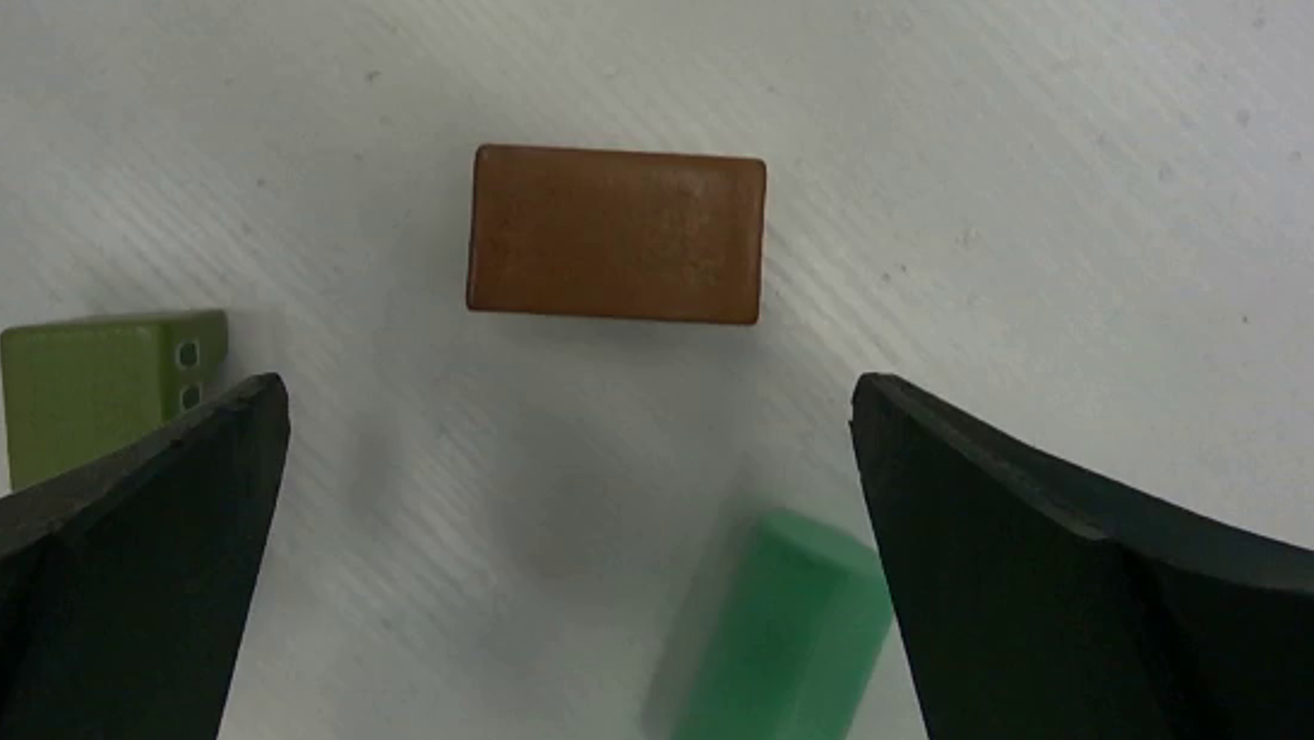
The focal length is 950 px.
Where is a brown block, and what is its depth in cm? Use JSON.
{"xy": [582, 234], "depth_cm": 16.5}
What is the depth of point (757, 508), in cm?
18.7
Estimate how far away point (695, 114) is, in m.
0.19
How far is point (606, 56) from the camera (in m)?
0.19
